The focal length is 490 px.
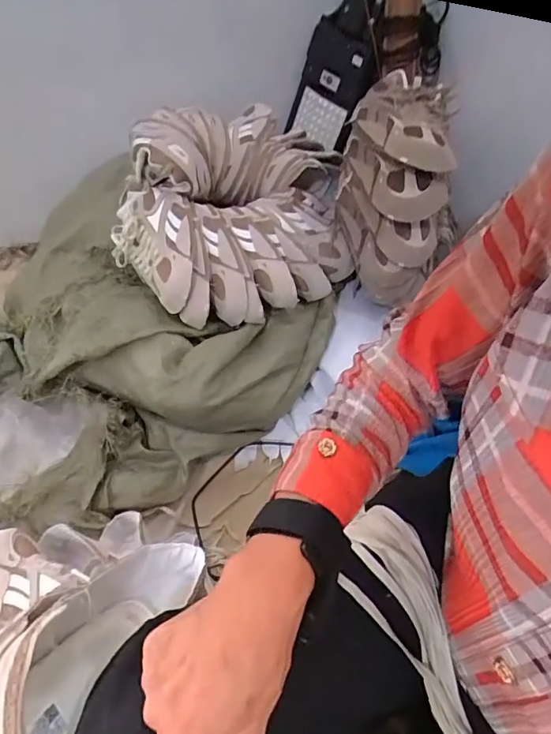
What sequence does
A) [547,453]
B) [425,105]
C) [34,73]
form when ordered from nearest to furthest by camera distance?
1. [547,453]
2. [34,73]
3. [425,105]

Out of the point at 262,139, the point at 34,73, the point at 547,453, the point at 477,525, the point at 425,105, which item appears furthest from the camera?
the point at 262,139

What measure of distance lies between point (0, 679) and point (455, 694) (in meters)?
0.32

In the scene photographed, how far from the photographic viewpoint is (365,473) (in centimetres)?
32.8

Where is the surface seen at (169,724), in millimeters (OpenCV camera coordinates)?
(-53, 178, 243)

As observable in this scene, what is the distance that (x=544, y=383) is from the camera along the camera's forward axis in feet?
0.69

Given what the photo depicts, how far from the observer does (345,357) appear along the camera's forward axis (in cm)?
95.7

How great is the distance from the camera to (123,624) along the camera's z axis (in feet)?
1.45

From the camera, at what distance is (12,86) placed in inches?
27.51

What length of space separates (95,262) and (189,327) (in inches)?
10.91

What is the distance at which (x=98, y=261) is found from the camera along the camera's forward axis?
37.21 inches

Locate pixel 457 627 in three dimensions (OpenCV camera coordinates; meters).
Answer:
(0.115, 0.164, 0.307)

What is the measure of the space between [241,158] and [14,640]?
2.832ft

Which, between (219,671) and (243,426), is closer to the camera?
(219,671)

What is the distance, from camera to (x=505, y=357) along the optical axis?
0.736 feet

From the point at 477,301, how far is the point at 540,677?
0.624 feet

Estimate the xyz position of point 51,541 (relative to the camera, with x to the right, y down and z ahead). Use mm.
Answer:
(-299, 233, 651)

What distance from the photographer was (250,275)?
82.3 cm

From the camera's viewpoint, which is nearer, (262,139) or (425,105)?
(425,105)

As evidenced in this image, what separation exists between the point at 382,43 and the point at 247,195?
1.716 ft

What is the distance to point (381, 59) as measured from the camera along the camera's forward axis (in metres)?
1.15

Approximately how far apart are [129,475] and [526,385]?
29.14 inches

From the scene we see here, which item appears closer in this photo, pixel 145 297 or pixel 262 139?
pixel 145 297
